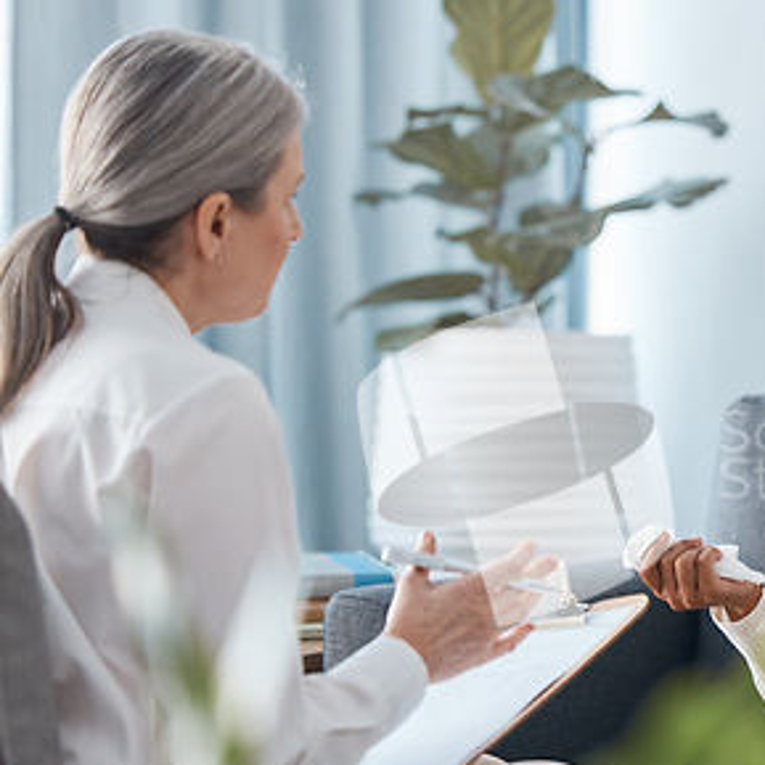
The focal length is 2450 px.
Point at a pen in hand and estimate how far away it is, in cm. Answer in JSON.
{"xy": [456, 570], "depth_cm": 173.7}
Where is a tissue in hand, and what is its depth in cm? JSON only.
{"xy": [652, 538], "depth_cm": 191.6}
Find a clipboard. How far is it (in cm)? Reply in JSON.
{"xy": [472, 713], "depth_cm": 185.8}
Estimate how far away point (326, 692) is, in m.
1.605
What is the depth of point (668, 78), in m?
3.417
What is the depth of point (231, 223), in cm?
166.4
